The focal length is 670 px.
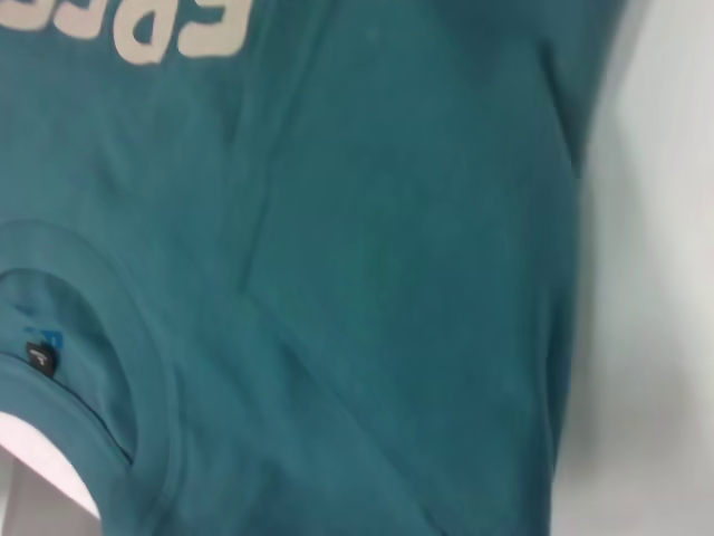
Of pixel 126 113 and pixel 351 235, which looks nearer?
pixel 351 235

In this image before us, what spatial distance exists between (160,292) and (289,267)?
0.219 feet

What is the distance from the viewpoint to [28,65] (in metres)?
0.317

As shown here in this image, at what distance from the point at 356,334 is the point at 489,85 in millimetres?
103

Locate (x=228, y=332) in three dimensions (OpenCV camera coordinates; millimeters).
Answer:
(-57, 26, 285)

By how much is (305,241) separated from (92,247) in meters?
0.114

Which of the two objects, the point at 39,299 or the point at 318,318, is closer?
the point at 318,318

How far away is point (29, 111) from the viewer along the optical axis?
322 millimetres

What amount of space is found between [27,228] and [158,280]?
0.089 m

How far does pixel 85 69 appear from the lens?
30.1 centimetres

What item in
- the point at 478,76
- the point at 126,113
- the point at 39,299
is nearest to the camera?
the point at 478,76

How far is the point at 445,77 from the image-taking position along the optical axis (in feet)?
0.757

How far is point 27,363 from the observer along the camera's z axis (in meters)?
0.350

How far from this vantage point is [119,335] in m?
0.316

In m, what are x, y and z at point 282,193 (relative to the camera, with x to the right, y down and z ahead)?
(-0.032, -0.030, 0.264)

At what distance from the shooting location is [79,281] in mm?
323

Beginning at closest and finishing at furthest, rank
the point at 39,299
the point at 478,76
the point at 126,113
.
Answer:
the point at 478,76, the point at 126,113, the point at 39,299

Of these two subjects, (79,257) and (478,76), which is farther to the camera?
(79,257)

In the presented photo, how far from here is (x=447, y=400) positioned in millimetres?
251

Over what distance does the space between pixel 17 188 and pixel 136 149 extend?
0.084 metres

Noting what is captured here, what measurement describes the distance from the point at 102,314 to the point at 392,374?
14.9 cm

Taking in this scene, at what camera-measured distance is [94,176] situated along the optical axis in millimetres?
308

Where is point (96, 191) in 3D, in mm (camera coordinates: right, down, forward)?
(-121, -36, 308)
